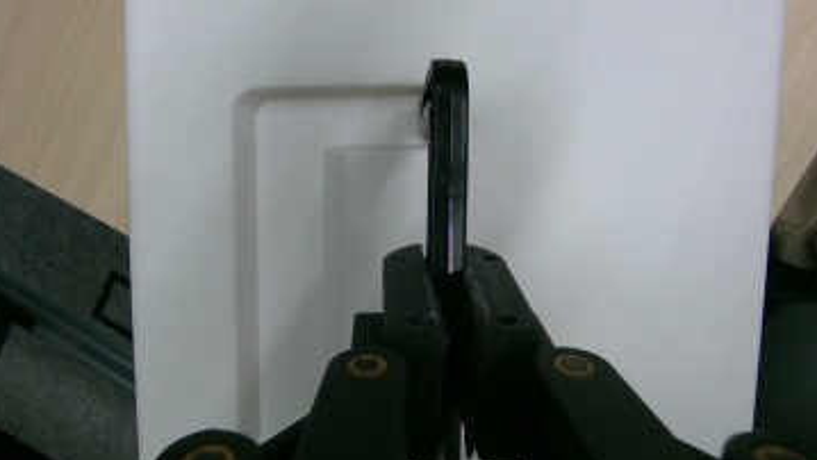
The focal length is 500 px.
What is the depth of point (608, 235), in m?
0.182
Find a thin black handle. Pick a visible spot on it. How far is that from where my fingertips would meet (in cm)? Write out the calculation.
Where the fingertips would meet: pixel (438, 285), depth ≈ 11.4 cm
Thin black handle: pixel (444, 160), depth ≈ 9.4 cm
Ahead = object depth − fingertip depth = 9.4 − 11.4 = -2.0 cm
Right of the fingertips ≈ 0.0 cm
Down from the fingertips ≈ -2.5 cm
Total distance = √(ahead² + right² + down²) = √((-2.0)² + 0.0² + (-2.5)²) = 3.2 cm
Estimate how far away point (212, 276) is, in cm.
18.0
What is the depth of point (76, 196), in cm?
33.4
